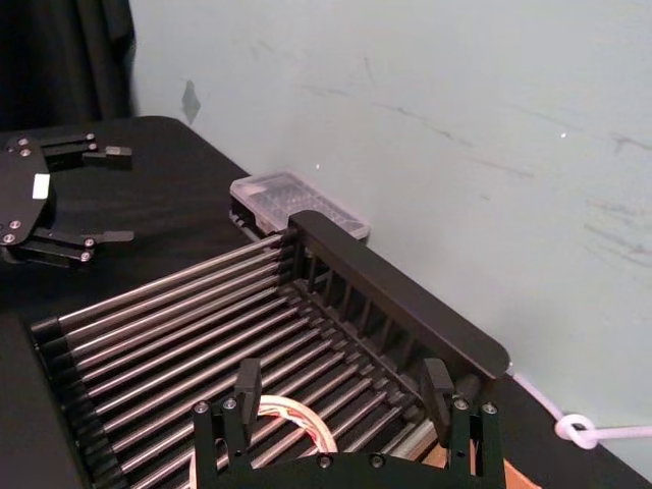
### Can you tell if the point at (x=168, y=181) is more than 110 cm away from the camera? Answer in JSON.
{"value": false}

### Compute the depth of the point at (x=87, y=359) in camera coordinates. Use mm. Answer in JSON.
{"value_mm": 282}

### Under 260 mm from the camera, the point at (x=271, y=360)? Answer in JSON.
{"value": false}

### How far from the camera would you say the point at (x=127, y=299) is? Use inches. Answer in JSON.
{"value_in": 11.1}

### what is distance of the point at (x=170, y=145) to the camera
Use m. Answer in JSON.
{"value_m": 0.661}

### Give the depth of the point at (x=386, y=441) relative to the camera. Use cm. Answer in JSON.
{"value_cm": 29.0}

